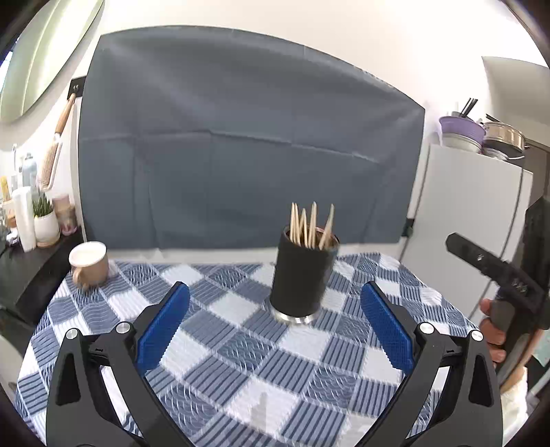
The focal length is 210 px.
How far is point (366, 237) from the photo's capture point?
75.2cm

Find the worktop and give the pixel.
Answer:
(241,378)

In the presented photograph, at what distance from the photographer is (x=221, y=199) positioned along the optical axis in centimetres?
52.4

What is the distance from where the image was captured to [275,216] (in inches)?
23.28

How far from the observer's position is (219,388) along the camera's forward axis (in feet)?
0.72

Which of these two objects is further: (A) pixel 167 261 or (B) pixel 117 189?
(A) pixel 167 261

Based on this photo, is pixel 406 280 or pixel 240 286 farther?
pixel 406 280

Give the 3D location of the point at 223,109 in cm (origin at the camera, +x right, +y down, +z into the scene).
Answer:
(-12.1, -27.2, 43.9)

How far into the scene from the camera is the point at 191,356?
10.18 inches

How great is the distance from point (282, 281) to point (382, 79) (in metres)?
0.71

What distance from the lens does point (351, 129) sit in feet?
1.85

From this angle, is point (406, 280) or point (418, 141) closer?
point (406, 280)

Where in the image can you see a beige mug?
(88,263)

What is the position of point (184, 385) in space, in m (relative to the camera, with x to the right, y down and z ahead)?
(-0.123, 0.220, 0.207)

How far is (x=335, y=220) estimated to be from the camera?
0.67 metres

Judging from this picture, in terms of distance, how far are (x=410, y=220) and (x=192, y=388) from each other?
985mm

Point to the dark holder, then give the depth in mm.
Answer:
(301, 273), 337 mm

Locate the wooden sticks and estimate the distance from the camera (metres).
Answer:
[312,227], 0.404 metres

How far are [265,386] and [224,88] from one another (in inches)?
23.30

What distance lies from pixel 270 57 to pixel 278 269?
1.659 ft

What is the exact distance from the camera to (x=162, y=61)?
0.34m
